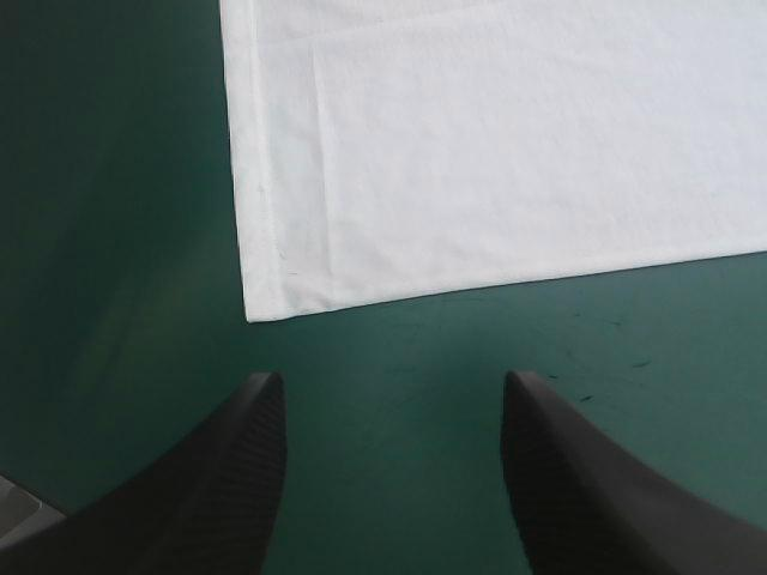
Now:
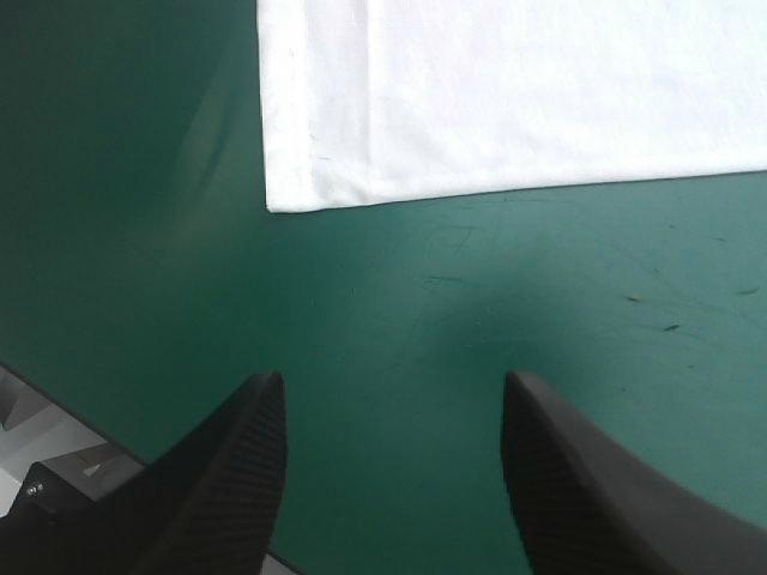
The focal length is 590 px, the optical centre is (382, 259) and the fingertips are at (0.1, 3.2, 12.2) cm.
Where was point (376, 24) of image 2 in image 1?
[330, 164]
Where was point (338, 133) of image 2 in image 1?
[303, 253]
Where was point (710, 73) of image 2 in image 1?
[595, 194]
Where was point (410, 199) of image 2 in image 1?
[367, 304]
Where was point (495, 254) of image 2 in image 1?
[440, 346]
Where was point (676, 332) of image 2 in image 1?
[590, 401]
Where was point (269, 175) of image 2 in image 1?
[246, 291]
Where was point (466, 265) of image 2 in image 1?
[417, 357]
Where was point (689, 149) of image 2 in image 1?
[583, 253]
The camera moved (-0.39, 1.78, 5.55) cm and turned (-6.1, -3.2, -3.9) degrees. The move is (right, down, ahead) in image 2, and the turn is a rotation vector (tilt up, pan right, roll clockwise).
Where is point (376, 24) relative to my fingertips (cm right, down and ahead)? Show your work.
Match in image 1: (330, 164)
Lens distortion: small
Corrected for the turn = (330, 164) rotated by (6.1, 3.2, 3.9) degrees = (371, 96)
Shift in y = 96 - 24 = 72 px
Pixels from centre = 96 - 259 = -163 px
Depth = (focal length × move down - pixels from centre × move ahead) / shift = (590 × 1.78 - (-163) × 5.55) / 72 = (1050.2 - (-904.65)) / 72 = 1954.85 / 72 = 27.2 cm
Right of the camera = (x - centre x) × depth / focal length = (376 - 382) × 27.2 / 590 = -0.3 cm
Down from the camera = (y - centre y) × depth / focal length = (24 - 259) × 27.2 / 590 = -10.8 cm
From the fingertips = (right, down, depth) - fingertips = (-0.3, -10.8, 27.2) - (0.1, 3.2, 12.2) = (-0.4, -14.0, 15.0) cm
Would closing now pinch that exact spot? no
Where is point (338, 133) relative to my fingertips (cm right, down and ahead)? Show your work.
Match in image 1: (303, 253)
Lens distortion: small
Corrected for the turn = (303, 253) rotated by (6.1, 3.2, 3.9) degrees = (339, 186)
Shift in y = 186 - 133 = 53 px
Pixels from centre = 186 - 259 = -73 px
Depth = (focal length × move down - pixels from centre × move ahead) / shift = (590 × 1.78 - (-73) × 5.55) / 53 = (1050.2 - (-405.15)) / 53 = 1455.35 / 53 = 27.5 cm
Right of the camera = (x - centre x) × depth / focal length = (338 - 382) × 27.5 / 590 = -2.1 cm
Down from the camera = (y - centre y) × depth / focal length = (133 - 259) × 27.5 / 590 = -5.9 cm
From the fingertips = (right, down, depth) - fingertips = (-2.1, -5.9, 27.5) - (0.1, 3.2, 12.2) = (-2.2, -9.1, 15.3) cm
Would closing now pinch that exact spot? no
